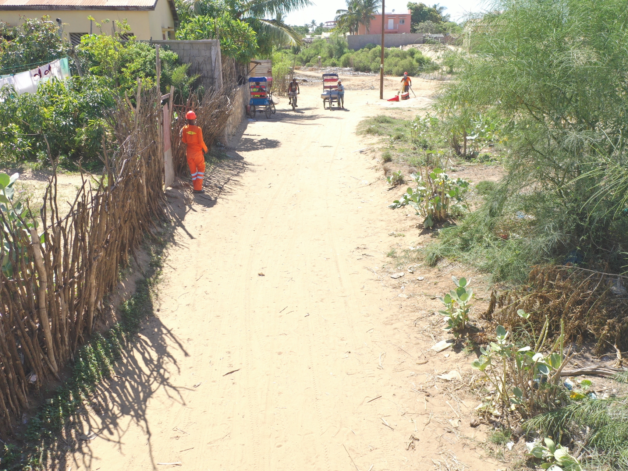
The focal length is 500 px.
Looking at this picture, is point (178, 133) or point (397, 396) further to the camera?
point (178, 133)

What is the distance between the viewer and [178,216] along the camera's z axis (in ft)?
25.2

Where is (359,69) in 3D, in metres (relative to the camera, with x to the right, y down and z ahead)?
(3.91, -14.24, 43.27)

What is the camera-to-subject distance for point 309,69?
156 ft

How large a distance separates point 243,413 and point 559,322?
2.81 m

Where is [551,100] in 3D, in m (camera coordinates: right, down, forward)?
(2.44, -1.38, 5.19)

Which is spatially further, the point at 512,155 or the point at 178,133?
the point at 178,133

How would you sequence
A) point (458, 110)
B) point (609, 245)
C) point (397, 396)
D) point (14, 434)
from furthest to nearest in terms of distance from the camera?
point (458, 110) > point (609, 245) > point (397, 396) > point (14, 434)

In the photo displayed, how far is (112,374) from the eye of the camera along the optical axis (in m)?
4.15

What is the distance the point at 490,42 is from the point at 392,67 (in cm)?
3442

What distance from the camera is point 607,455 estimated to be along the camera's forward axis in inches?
122

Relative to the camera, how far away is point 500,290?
17.1 ft

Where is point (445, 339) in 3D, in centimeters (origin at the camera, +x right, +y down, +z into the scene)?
(122, 97, 469)

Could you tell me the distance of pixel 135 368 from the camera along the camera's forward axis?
14.0 ft

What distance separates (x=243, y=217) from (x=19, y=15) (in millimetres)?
12890

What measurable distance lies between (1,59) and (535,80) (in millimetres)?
12278

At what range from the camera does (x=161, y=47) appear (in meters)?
13.2

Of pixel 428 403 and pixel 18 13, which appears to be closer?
pixel 428 403

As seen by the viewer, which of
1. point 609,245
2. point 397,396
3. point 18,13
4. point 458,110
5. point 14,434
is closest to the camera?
point 14,434

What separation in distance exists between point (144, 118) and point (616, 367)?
20.6 ft

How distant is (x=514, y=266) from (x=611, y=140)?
1.50 m

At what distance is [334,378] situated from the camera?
4.22m

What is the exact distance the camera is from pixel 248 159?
469 inches
